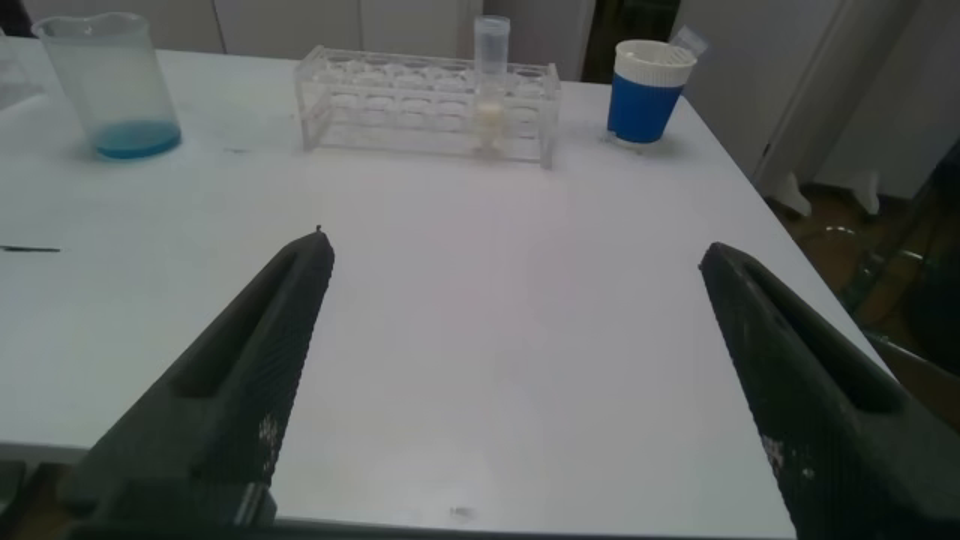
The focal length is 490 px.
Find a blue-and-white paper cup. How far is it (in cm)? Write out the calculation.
Location: (654, 65)
Edge pixels: (645, 143), (658, 42)
Span in pixels = √((658 - 645)² + (143 - 42)²) = 102 px
Actual span ≈ 10.1 cm
Depth = focal length × actual span / span in pixels = 490 × 10.1 / 102 = 48.5 cm
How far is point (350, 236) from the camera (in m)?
0.371
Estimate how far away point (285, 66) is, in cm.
62.0
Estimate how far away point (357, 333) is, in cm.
29.8
